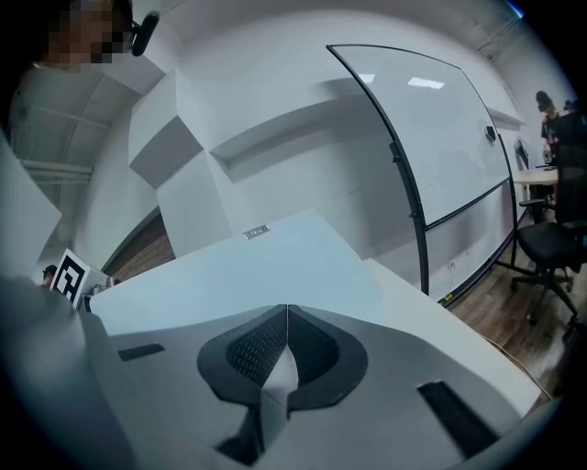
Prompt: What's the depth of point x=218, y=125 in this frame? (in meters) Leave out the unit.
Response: 0.527

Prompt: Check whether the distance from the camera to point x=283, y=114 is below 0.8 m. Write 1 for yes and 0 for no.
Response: 1

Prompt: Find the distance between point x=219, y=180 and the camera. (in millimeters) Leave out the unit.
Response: 590

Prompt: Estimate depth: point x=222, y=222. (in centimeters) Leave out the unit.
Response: 56.5

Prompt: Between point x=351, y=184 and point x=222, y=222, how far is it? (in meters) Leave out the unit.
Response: 0.656

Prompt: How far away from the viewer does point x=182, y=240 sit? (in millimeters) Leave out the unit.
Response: 606

